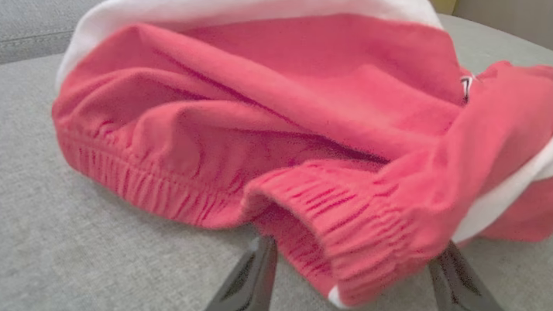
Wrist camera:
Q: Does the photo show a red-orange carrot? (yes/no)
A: no
Q: Need the camera-distance difference: the point at (x=325, y=25) minus the point at (x=477, y=299). Use a full sentence.
A: The point at (x=325, y=25) sits deeper in the scene than the point at (x=477, y=299), by 2.9 inches.
Q: Work out how far the garment at (x=319, y=131) is from the camera's viewpoint. Use a full sentence.
A: The depth of the garment at (x=319, y=131) is 5.1 inches.
Q: Give the depth of the point at (x=16, y=128) relative to the camera. Use a full sentence.
A: The z-distance from the camera to the point at (x=16, y=128) is 8.1 inches.
